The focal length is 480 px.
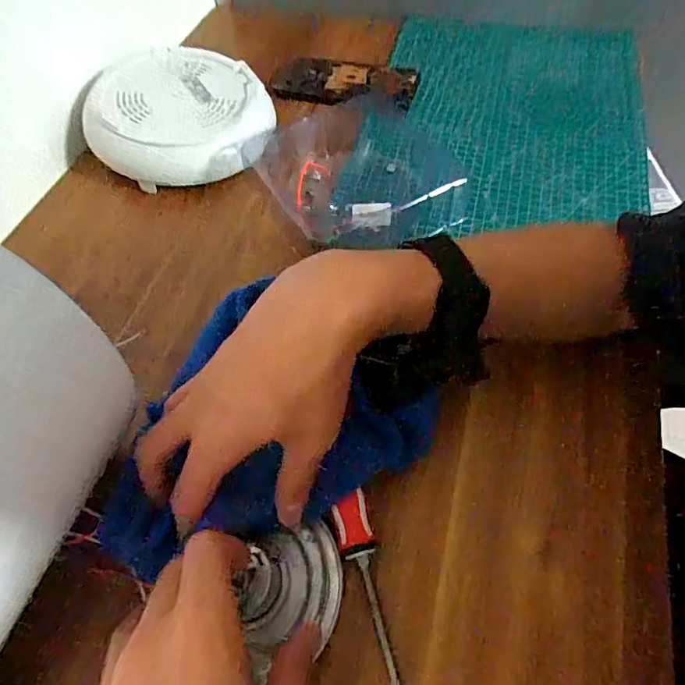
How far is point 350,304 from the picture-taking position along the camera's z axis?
22.2cm

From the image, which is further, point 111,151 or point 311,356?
point 111,151

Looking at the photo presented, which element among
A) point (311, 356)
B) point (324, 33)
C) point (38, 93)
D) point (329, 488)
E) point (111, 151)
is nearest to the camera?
point (311, 356)

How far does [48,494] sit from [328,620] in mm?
166

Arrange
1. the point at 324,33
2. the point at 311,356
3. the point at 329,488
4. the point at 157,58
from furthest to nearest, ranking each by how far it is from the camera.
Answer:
the point at 324,33
the point at 157,58
the point at 329,488
the point at 311,356

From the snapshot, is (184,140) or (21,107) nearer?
(184,140)

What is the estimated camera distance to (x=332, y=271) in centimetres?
23.5

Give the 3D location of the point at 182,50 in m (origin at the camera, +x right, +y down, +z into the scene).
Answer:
(-0.188, -0.343, 0.568)

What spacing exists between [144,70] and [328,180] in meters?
0.246

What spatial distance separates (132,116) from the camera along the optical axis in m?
0.508

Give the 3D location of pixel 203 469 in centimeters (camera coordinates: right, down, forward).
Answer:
(-7.2, 6.5, 24.9)

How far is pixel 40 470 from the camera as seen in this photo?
222mm

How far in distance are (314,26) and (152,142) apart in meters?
0.398

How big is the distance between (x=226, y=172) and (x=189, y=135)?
2.10 inches

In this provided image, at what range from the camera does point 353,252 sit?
0.822 feet

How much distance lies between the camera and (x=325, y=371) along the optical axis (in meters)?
0.230

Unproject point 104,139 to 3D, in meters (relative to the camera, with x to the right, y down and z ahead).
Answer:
(-0.244, -0.209, 0.497)

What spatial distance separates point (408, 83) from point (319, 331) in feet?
1.651

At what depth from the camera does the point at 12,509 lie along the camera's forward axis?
208mm

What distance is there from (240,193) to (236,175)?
2.0cm

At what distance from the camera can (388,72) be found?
595 millimetres

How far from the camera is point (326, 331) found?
8.79 inches
